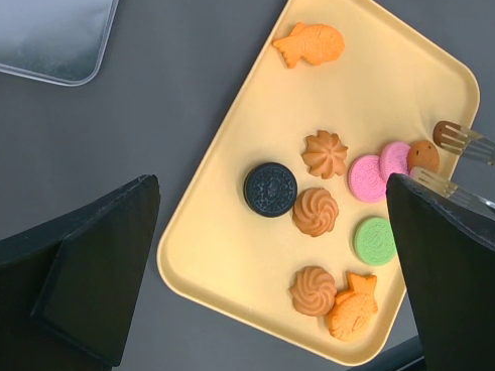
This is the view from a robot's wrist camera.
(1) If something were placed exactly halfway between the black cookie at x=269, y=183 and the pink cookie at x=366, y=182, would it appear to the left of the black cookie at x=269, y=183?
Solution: no
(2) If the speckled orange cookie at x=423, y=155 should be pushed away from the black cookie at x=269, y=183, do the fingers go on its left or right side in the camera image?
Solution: left
